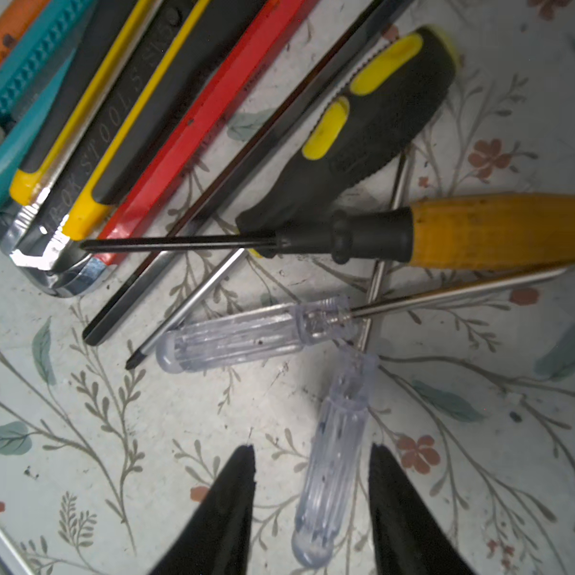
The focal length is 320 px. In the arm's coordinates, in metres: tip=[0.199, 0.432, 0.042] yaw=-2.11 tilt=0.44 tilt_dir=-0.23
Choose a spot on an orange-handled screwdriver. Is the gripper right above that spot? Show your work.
Orange-handled screwdriver: at (502, 231)
Spot straight below the gripper: (321, 413)
Error right in the picture ≈ 0.055 m
Error up in the picture ≈ 0.063 m
Picture right, in the arm's axes = (cos(yaw), sin(yaw)) = (cos(-2.11), sin(-2.11)) = (-0.513, -0.858)
Picture up, in the arm's axes = (-sin(yaw), cos(yaw)) = (0.858, -0.513)
Move = error right * picture right + error up * picture up = 0.055 * (-0.513, -0.858) + 0.063 * (0.858, -0.513) = (0.026, -0.080) m
Goal = tip + move = (0.199, 0.432) + (0.026, -0.080) = (0.225, 0.352) m
Length of the move = sqrt(0.026^2 + (-0.080)^2) = 0.084 m
Lined up (within 0.02 m)? 0.084 >= 0.02, so no
